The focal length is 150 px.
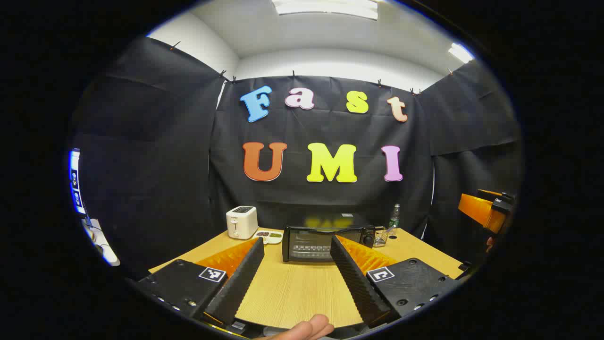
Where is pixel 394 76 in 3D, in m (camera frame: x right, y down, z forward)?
(0.999, -1.153, 1.011)

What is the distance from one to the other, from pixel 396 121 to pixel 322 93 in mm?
619

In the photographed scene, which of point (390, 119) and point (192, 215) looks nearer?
point (192, 215)

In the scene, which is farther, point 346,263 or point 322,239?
point 322,239

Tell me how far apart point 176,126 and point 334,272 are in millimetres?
1082

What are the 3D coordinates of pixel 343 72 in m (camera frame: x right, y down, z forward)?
(0.392, -1.022, 1.011)

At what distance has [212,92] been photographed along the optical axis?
0.820 m

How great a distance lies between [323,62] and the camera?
3.372 feet

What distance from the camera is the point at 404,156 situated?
898 millimetres

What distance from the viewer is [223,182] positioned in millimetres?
902

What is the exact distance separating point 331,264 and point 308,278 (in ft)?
0.401

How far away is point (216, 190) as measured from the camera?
907 millimetres

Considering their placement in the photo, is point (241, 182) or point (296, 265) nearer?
point (296, 265)

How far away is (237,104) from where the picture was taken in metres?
0.956

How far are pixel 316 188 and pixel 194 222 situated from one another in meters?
0.819

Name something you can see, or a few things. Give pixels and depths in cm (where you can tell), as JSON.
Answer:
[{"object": "electric oven", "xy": [325, 243], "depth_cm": 45.5}, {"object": "wooden table", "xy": [292, 293]}]

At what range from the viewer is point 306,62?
1034 millimetres

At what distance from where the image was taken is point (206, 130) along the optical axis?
2.755ft
